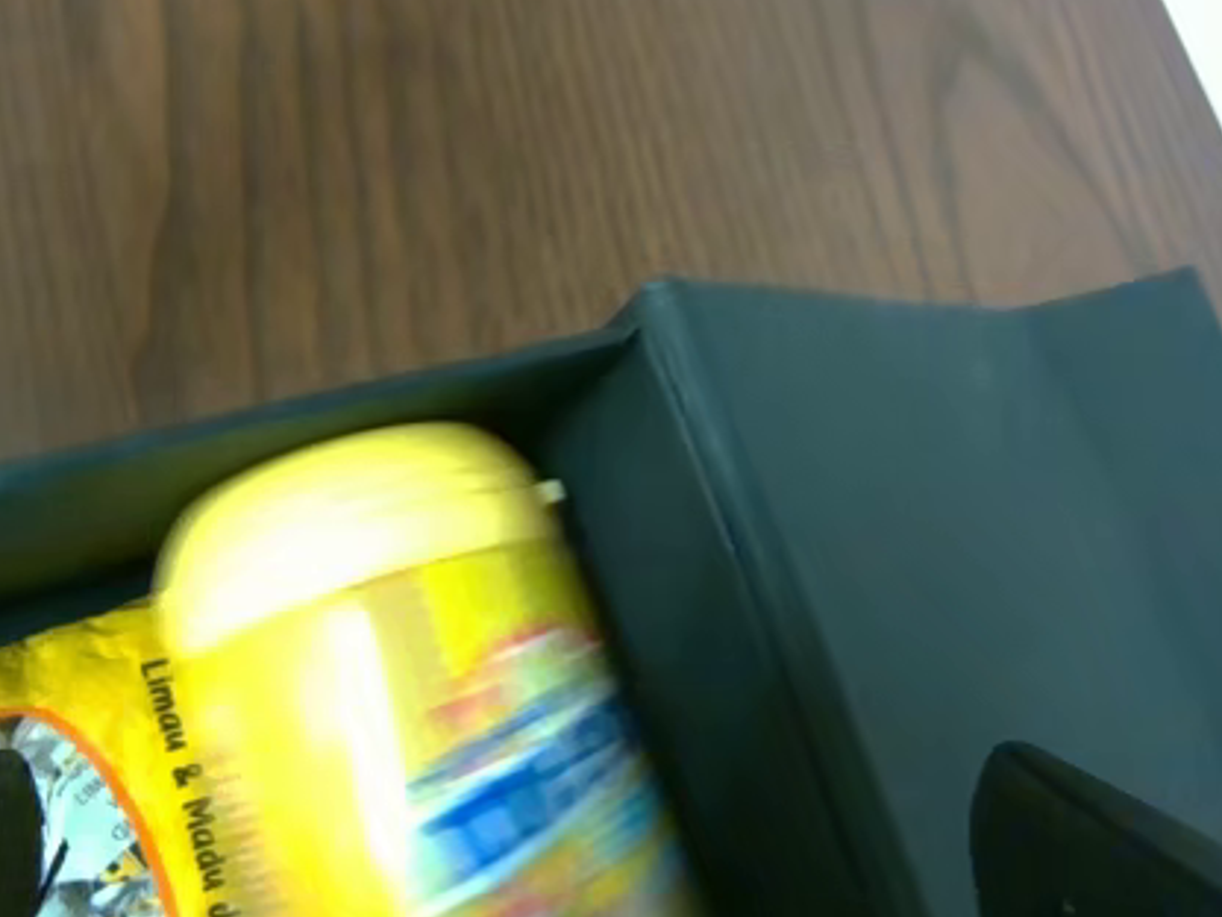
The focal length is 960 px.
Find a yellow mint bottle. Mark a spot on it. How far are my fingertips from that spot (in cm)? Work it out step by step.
Where the fingertips would meet: at (488, 828), depth ≈ 9.5 cm
Yellow mint bottle: at (424, 865), depth ≈ 11.2 cm
Forward = object depth − fingertip depth = 11.2 − 9.5 = 1.7 cm
Right of the fingertips ≈ -0.8 cm
Down from the fingertips ≈ 1.1 cm
Distance = √(forward² + right² + down²) = √(1.7² + (-0.8)² + 1.1²) = 2.2 cm
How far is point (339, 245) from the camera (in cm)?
20.5
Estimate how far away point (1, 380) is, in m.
0.18
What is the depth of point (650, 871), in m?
0.12
